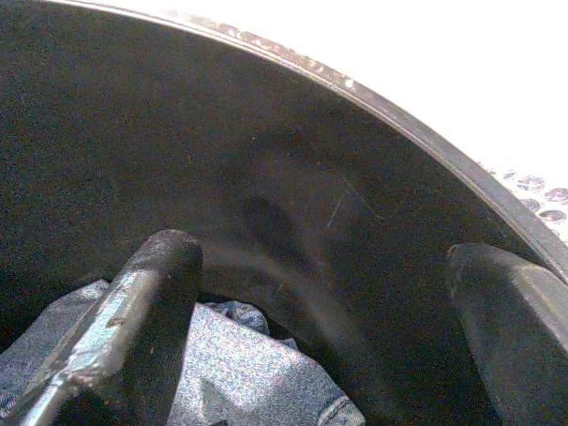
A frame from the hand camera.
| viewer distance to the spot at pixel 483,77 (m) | 0.122 |
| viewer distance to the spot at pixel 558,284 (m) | 0.070 |
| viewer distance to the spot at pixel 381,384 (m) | 0.191 |
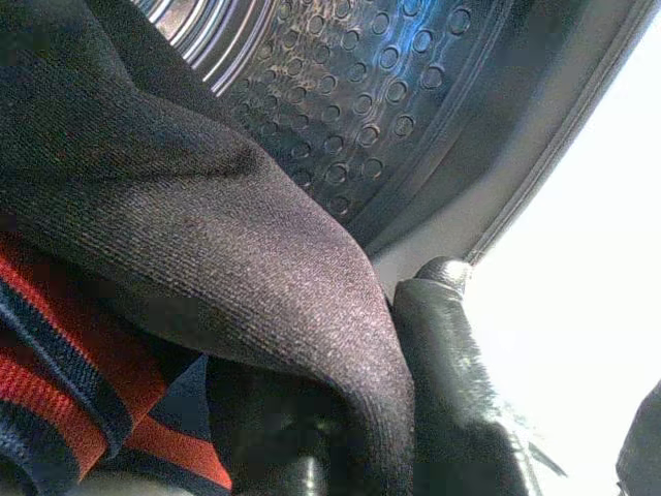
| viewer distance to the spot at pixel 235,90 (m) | 0.531 |
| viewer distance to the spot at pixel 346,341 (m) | 0.056 |
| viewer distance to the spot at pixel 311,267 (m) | 0.062 |
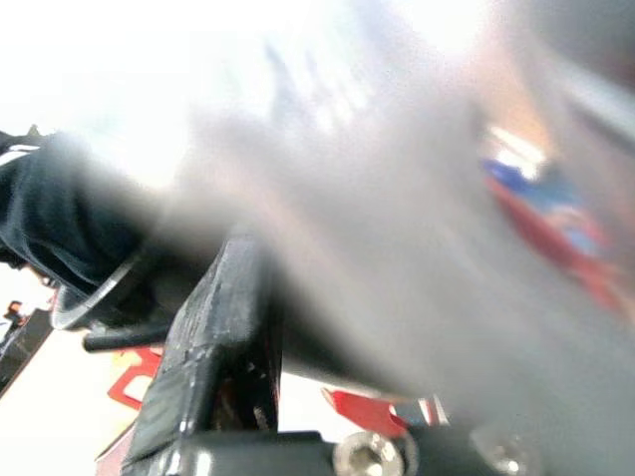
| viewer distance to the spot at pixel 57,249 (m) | 0.140 |
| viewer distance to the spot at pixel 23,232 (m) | 0.140 |
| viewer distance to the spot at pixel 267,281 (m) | 0.067 |
